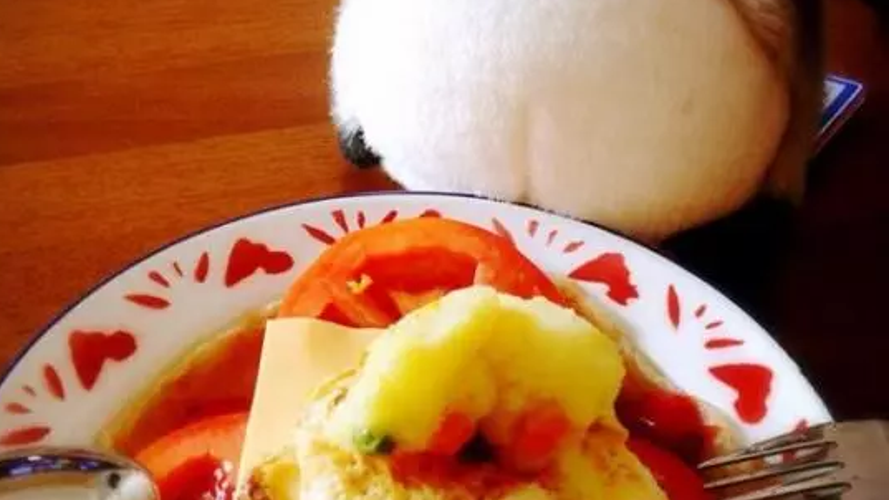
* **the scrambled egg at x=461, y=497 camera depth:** 45.1 centimeters
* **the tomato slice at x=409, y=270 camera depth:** 52.0 centimeters
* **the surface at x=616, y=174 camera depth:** 51.3 centimeters
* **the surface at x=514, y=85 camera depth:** 49.6 centimeters
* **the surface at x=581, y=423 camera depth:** 45.6 centimeters
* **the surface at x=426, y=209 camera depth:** 53.4 centimeters
